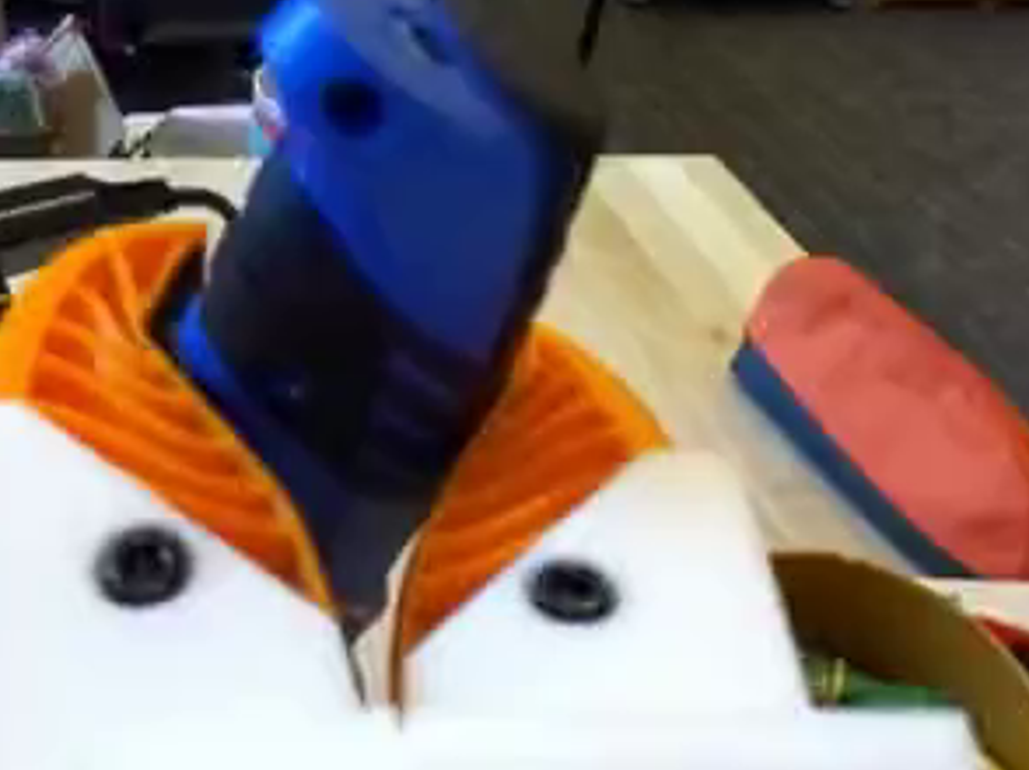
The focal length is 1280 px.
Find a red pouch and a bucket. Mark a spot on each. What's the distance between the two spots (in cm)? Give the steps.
Red pouch: at (908, 425), depth ≈ 70.3 cm
Bucket: at (932, 670), depth ≈ 53.3 cm
Offset across the image ≈ 9.9 cm
Depth offset = 70.3 - 53.3 = 17.0 cm
Total distance = √(offset across the image² + depth offset²) = √(9.9² + 17.0²) = 19.7 cm
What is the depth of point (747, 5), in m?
4.201
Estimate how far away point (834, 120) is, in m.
3.480
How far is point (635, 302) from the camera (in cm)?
88.5
